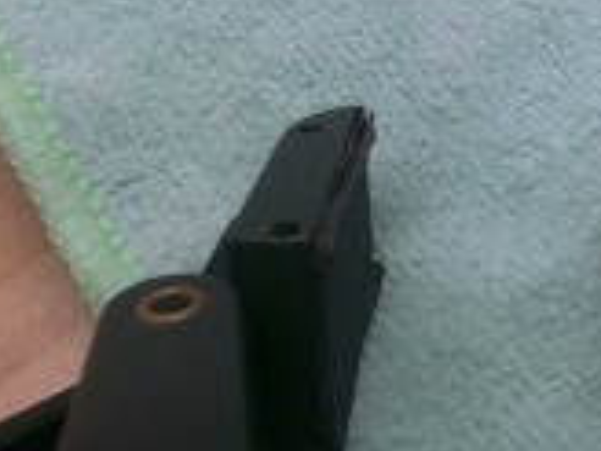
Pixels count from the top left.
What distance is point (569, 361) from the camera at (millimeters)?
92 millimetres.
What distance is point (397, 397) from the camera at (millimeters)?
92 millimetres.
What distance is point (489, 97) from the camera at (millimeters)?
109 millimetres.
